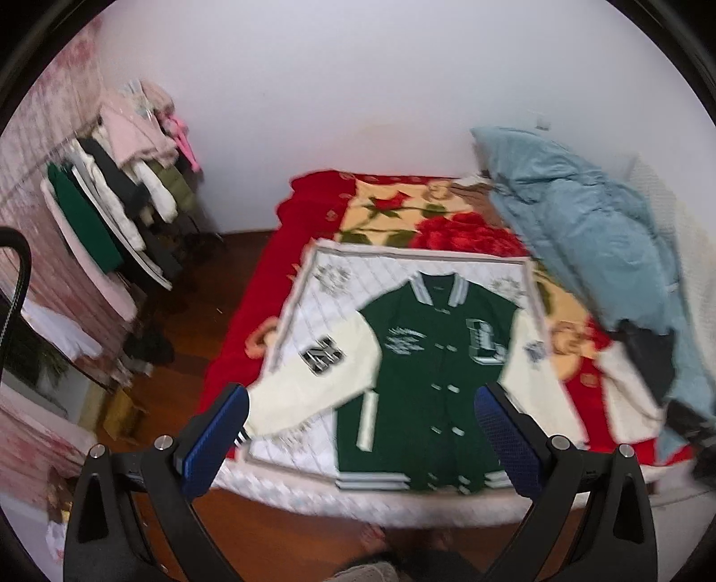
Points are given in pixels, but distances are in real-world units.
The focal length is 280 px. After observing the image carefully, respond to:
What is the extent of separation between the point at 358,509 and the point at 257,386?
1.462 ft

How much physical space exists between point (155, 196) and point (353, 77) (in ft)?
3.769

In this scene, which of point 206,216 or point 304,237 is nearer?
point 304,237

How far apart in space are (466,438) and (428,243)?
0.718 meters

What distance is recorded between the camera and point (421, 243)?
3.388ft

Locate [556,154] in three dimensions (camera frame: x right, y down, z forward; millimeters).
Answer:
(807, -606, 782)

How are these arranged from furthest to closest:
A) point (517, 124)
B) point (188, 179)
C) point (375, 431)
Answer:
point (188, 179), point (517, 124), point (375, 431)

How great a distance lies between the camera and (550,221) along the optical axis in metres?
0.797

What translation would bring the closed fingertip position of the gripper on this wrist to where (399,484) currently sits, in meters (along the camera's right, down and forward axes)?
(0.097, 0.397, 0.415)

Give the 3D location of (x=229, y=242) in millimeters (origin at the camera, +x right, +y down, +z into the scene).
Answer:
(-971, -451, 1871)

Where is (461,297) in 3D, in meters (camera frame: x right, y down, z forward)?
(0.333, -0.019, 0.846)

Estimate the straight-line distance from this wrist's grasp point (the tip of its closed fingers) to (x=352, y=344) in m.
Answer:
0.674

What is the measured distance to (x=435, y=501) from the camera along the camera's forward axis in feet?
1.703

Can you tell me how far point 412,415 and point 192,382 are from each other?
120.0 cm

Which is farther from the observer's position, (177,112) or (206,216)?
(206,216)

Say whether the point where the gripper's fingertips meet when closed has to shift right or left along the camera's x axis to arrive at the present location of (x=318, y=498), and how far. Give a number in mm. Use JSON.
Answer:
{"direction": "left", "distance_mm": 102}

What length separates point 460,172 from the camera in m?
1.284

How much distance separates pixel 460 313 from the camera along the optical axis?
0.812 m

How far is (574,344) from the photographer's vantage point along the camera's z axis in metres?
0.702

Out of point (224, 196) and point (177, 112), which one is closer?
point (177, 112)

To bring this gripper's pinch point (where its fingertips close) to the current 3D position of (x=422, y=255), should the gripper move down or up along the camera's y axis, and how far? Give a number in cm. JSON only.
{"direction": "up", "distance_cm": 21.0}

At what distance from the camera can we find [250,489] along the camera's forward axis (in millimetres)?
585

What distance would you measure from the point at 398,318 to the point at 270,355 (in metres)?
0.410

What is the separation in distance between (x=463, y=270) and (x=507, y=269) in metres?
0.177

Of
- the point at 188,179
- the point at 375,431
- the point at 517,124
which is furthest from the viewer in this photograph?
the point at 188,179

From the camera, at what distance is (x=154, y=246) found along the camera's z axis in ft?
3.931

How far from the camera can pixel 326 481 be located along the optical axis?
1.886 ft
